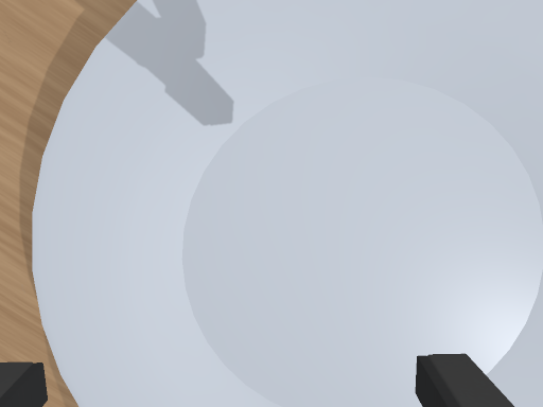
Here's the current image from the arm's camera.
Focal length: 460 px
Input: What depth would a depth sensor at the camera report for the plate seen at [296, 204]?
Output: 7.5 inches.
Input: Between the point at [71, 196] and the plate seen at [296, 204], what's the distance?
Output: 3.5 inches.
Input: The point at [259, 401] is how far from the camera?
Output: 8.2 inches.
Input: what depth is the point at [256, 149] at
Output: 7.4 inches.
